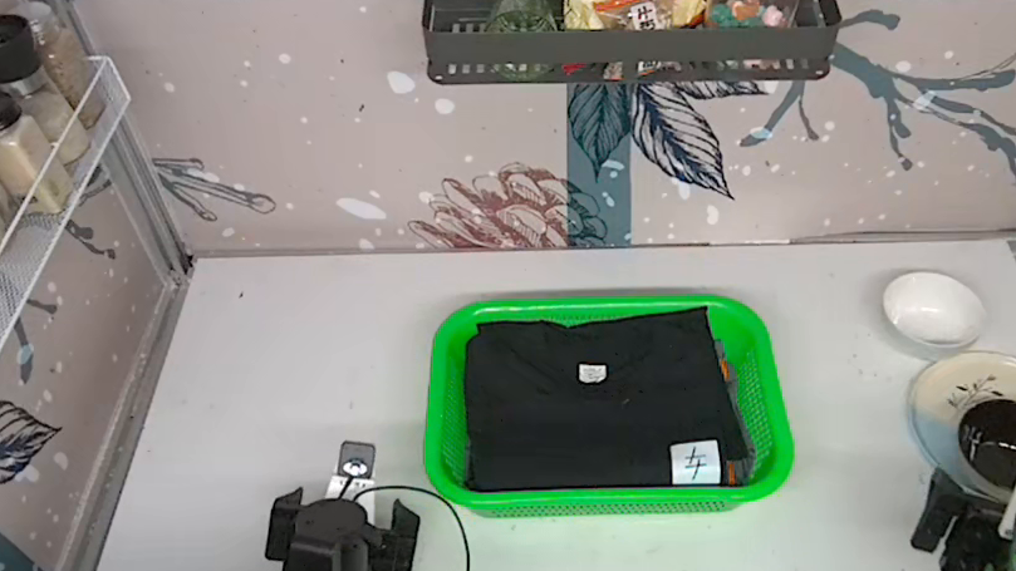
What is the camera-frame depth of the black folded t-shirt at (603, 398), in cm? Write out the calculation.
Physical size ≈ 31.0 cm
Edges: (464, 398), (742, 398)
Apparent size = 742 - 464 = 278 px
Focal length ≈ 910 px
Distance = focal length × physical size / apparent size = 910 × 31.0 / 278 = 101.5 cm
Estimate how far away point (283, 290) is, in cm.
119.9
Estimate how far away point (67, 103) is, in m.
0.864
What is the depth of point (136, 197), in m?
1.170
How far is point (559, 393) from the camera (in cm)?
101.4
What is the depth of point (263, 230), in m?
1.245
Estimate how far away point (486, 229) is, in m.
1.261
